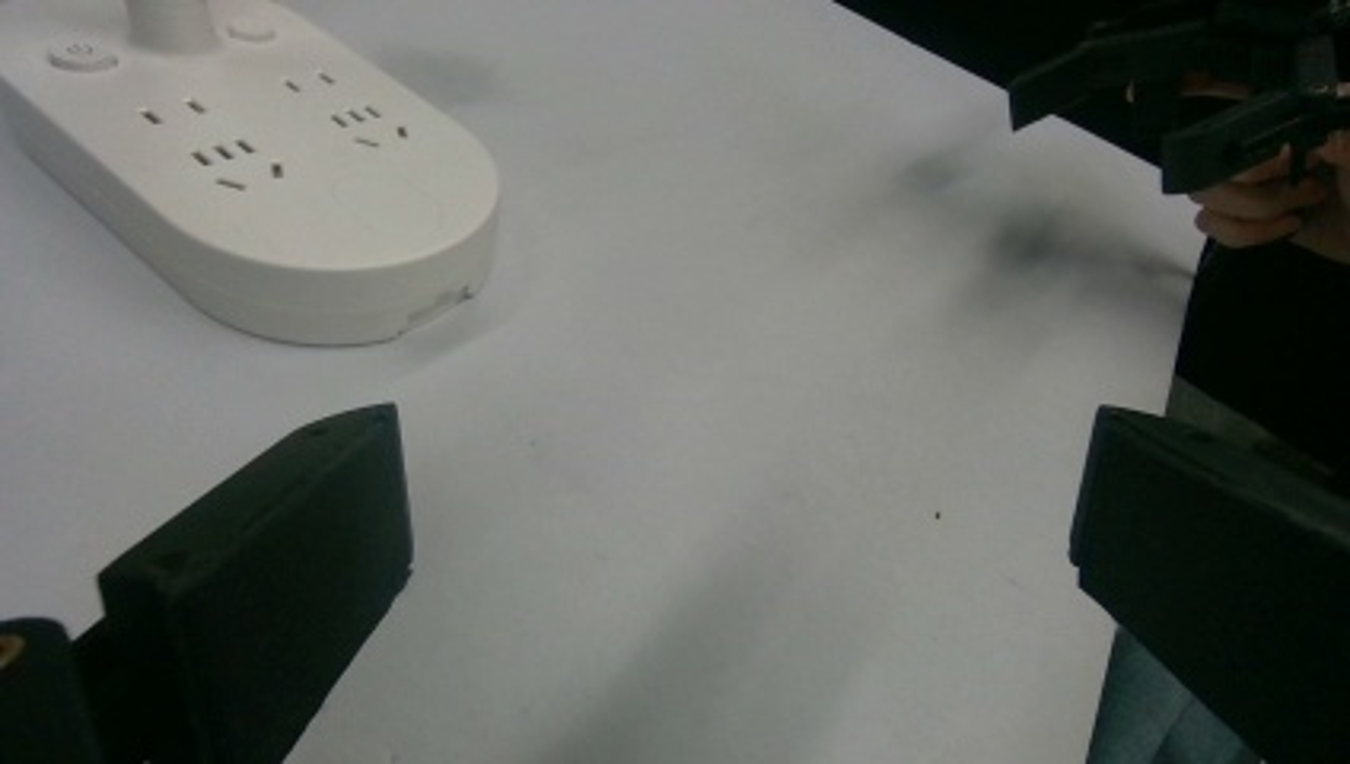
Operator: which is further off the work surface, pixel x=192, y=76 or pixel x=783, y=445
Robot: pixel x=192, y=76
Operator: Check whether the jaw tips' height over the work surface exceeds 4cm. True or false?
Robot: true
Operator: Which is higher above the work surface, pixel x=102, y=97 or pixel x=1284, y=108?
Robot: pixel x=1284, y=108
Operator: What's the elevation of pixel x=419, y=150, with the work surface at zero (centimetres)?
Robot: approx. 3.0cm
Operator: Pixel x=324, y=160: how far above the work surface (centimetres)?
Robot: approx. 3.0cm
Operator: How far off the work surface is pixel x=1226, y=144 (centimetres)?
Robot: approx. 9.8cm
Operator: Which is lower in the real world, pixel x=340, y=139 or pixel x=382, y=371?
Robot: pixel x=382, y=371
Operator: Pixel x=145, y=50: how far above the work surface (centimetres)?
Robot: approx. 3.2cm
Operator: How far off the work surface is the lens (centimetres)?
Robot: approx. 16.2cm
